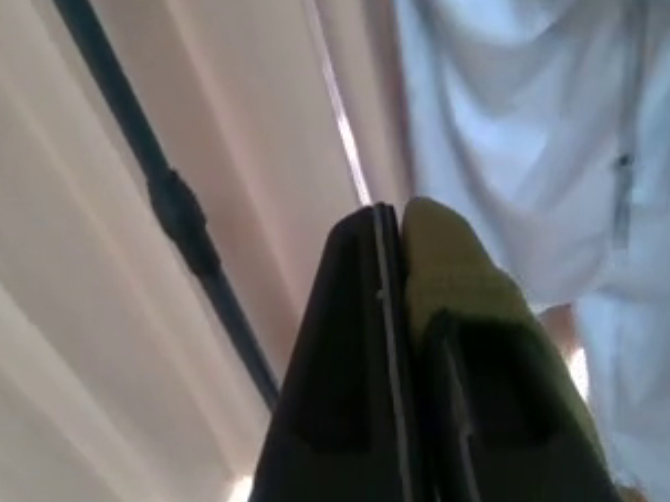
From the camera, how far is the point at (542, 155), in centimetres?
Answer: 55.0 cm
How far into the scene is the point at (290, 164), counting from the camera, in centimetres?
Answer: 66.4 cm
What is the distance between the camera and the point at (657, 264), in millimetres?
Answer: 516 mm
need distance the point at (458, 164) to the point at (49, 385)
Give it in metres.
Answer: 0.518 m
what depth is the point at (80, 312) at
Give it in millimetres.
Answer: 748 mm
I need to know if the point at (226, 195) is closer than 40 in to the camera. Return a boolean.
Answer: true
